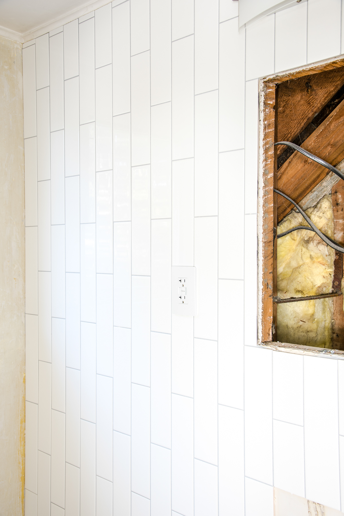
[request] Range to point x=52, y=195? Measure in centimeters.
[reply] 147.8 centimeters
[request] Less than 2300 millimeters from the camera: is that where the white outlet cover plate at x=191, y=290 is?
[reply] yes
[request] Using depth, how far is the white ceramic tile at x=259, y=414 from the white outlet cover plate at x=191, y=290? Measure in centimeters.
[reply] 33.1 centimeters
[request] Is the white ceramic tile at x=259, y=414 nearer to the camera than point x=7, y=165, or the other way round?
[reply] the white ceramic tile at x=259, y=414
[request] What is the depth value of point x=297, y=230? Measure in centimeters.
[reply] 108.4 centimeters
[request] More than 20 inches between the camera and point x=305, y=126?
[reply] yes
